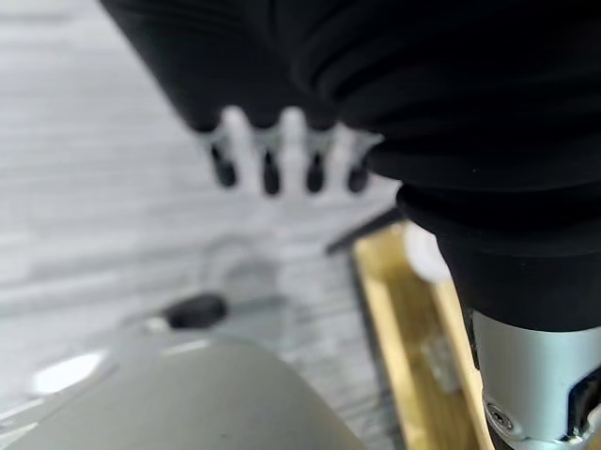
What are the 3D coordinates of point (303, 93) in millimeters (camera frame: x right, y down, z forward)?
(-1, -50, 98)

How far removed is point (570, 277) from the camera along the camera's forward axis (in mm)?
83

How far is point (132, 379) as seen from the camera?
6.77 inches

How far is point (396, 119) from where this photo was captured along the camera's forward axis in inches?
2.78

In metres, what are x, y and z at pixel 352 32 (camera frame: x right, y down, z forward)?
(0.010, -0.044, 0.062)

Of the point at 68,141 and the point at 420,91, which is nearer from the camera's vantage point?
the point at 420,91

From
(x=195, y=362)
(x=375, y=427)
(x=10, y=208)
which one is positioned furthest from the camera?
(x=375, y=427)

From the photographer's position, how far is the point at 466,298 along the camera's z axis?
0.358 ft

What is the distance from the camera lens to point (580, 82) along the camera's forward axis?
5.1 cm

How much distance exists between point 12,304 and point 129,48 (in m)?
0.557

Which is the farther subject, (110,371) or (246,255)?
(246,255)

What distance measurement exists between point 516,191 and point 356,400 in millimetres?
653

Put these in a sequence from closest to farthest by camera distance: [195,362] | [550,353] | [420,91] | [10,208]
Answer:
[420,91], [550,353], [195,362], [10,208]

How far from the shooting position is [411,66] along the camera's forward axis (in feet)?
0.205

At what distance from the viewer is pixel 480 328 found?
4.50 inches

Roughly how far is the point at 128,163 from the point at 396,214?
1.735ft

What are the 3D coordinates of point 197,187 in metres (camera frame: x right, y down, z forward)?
(-0.231, -0.114, 0.621)

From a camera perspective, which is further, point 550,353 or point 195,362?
point 195,362

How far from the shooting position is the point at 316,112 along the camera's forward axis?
112 millimetres

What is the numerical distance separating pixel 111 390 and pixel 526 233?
0.680 feet

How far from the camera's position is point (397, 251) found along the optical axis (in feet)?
2.079

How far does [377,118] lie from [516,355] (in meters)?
0.099

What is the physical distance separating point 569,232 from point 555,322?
42mm
